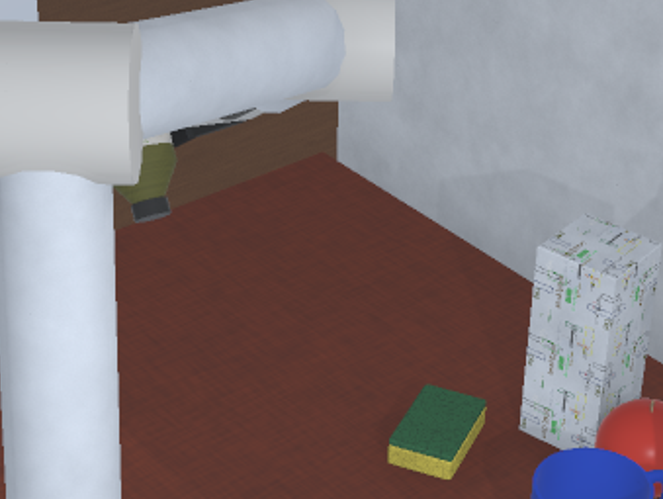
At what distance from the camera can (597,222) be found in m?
1.47

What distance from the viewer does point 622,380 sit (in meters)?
1.48

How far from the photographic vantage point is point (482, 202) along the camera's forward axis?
1.80m

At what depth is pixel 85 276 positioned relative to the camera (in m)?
0.99

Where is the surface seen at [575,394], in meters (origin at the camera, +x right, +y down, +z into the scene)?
(0.201, 0.119, 1.475)

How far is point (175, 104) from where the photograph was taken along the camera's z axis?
104.0 cm

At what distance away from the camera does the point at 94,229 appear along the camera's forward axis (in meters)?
0.99

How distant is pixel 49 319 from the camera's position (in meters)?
0.99

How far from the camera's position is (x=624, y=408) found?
144.7 cm

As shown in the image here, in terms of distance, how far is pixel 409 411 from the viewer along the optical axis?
4.958 ft
